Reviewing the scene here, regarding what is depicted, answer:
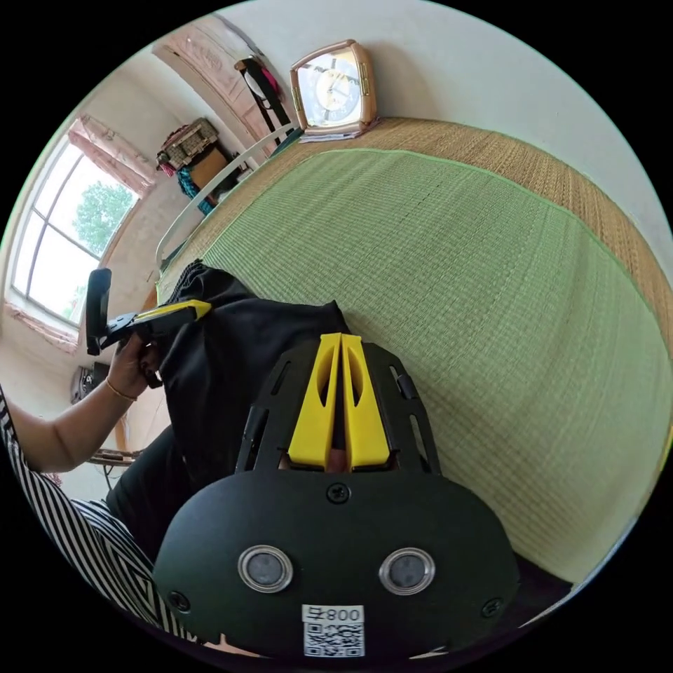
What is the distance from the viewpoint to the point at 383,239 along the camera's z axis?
23.5 centimetres

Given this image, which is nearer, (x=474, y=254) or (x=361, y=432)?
(x=361, y=432)

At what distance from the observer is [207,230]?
0.507 metres

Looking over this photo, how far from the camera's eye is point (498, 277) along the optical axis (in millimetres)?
165

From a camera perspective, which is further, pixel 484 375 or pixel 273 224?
pixel 273 224

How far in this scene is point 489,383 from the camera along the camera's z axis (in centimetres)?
14.5

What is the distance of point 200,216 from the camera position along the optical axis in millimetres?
1859

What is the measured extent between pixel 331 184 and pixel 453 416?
437mm

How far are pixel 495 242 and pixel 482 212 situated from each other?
59 mm

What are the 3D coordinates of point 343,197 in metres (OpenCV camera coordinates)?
(0.011, -0.260, 0.294)

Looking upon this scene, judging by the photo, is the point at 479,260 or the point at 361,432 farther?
the point at 479,260

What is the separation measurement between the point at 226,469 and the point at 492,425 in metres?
0.309

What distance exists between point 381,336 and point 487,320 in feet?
0.365

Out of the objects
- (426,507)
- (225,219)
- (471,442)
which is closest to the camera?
(426,507)

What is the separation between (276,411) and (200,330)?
28.9 cm

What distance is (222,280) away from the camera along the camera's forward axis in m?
0.318

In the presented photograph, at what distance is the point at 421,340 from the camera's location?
0.599 feet

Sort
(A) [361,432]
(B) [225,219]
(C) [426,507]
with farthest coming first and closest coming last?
(B) [225,219] → (A) [361,432] → (C) [426,507]

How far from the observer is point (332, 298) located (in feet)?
0.781

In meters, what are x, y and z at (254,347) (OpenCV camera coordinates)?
(-0.107, 0.004, 0.242)

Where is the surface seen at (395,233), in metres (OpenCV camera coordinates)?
(0.076, -0.146, 0.231)

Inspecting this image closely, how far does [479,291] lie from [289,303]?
22.1cm

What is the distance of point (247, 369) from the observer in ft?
0.777
